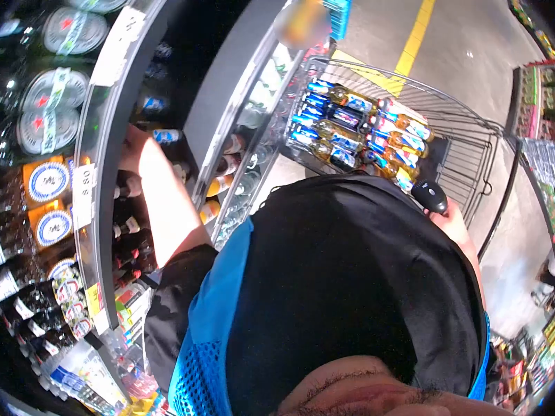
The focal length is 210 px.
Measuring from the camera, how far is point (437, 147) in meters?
0.664

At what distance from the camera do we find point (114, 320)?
33.9 centimetres

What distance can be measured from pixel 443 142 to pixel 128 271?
119.2cm

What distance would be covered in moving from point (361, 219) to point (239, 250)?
17.2 centimetres

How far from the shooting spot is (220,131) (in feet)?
1.701

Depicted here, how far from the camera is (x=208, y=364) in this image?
148 mm

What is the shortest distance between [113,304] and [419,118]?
1.206 metres

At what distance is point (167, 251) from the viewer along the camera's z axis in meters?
0.361

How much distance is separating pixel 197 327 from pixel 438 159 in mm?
925

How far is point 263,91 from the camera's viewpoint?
0.748 m

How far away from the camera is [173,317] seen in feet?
0.607

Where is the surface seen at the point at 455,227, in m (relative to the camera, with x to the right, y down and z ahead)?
(0.380, 0.038, 0.336)

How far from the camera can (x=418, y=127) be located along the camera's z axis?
0.674 meters

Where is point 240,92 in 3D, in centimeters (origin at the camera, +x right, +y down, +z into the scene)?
(-9.3, -30.2, 49.1)

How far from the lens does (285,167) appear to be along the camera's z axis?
1392mm

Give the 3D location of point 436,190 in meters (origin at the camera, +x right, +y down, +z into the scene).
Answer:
(0.343, -0.041, 0.364)
